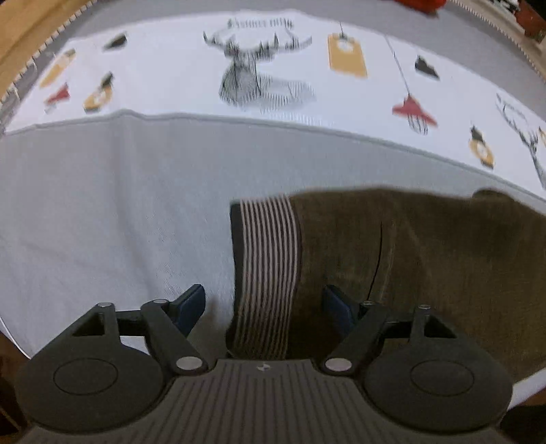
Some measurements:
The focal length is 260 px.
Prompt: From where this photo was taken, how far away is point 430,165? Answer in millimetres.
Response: ~258 mm

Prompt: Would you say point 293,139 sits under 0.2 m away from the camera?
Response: No

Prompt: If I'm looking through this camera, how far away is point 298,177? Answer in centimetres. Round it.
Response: ~25 cm

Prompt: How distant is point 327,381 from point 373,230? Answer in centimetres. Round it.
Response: ~15 cm

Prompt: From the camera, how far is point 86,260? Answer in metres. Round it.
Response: ~0.22 m

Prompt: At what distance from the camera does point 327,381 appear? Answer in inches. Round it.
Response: ~2 in

